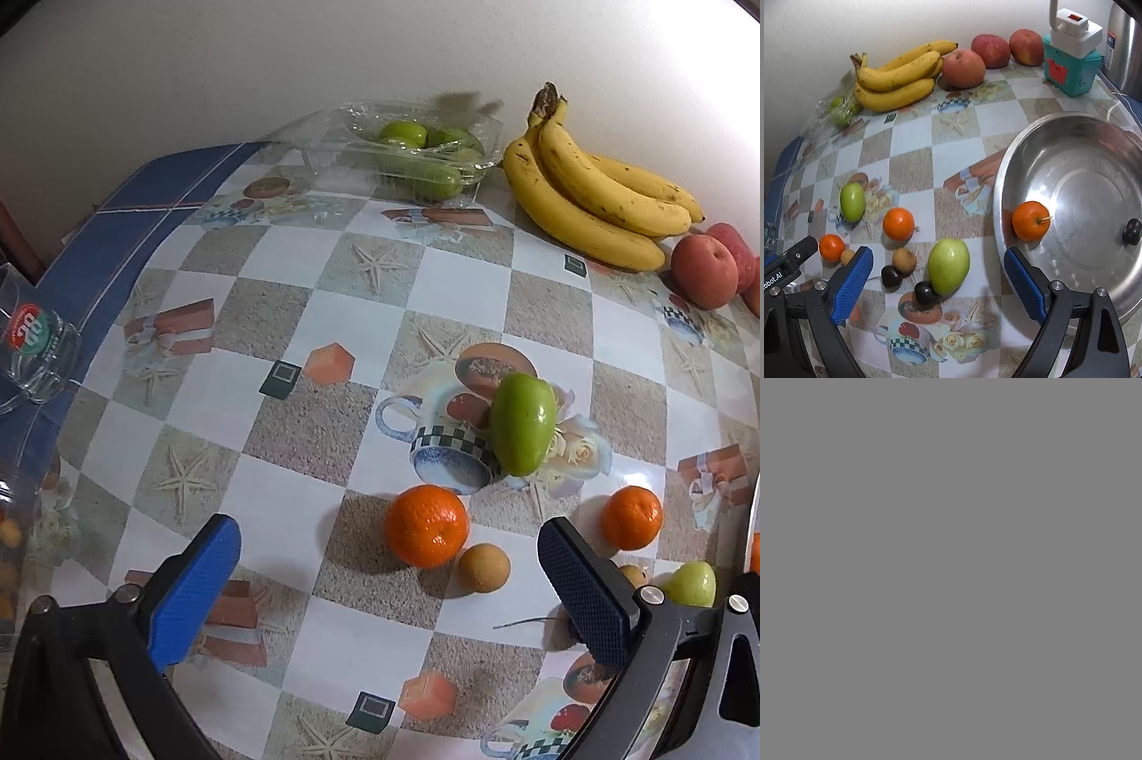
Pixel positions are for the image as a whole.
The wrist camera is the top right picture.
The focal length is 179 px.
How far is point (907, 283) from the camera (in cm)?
18.4
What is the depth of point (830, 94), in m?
0.36
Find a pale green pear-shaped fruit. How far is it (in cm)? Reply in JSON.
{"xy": [948, 270], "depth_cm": 14.3}
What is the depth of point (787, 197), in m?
0.35
